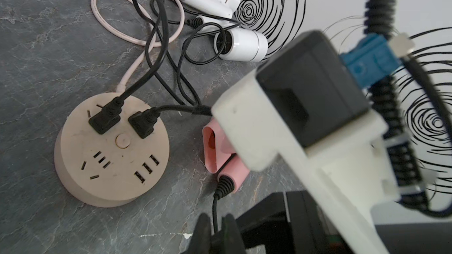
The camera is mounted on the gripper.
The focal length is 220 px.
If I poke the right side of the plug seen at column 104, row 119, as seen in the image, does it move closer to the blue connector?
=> no
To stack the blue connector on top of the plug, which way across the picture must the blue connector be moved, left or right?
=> left
